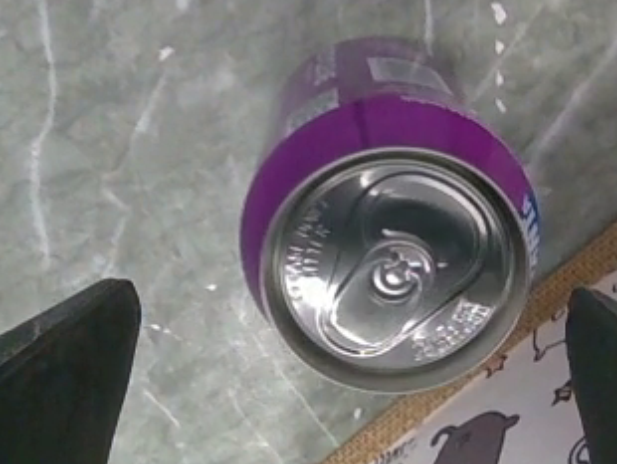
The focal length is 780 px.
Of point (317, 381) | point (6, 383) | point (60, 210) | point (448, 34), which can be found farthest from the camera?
point (317, 381)

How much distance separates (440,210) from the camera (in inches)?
5.91

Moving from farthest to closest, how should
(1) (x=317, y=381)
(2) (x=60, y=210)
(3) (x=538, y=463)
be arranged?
(1) (x=317, y=381)
(2) (x=60, y=210)
(3) (x=538, y=463)

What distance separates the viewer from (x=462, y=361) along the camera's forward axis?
0.543 feet

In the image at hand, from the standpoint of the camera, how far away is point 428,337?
0.162 m

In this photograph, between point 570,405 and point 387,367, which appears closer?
point 387,367

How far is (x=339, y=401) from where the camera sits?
0.990 feet

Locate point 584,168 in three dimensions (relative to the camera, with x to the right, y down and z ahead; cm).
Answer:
(9.6, -2.2, 26.4)

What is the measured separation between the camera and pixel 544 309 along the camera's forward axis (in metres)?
0.278

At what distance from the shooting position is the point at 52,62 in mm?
256

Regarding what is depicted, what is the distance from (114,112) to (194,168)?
0.104 ft

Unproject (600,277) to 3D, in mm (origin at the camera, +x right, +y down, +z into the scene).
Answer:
(104, 16, 272)

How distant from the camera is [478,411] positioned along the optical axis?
26.1 centimetres

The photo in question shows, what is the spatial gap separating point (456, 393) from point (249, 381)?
0.078 m

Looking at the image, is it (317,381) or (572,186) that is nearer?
(572,186)

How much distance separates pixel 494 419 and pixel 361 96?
13.6cm

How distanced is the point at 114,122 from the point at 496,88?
0.419ft

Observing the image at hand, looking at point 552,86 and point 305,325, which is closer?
point 305,325

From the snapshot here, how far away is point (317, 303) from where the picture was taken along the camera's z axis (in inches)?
6.32

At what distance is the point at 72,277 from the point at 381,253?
0.538 ft

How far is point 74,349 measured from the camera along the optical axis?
0.116 m

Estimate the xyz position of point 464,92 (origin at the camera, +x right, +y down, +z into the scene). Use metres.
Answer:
(0.052, -0.046, 0.256)
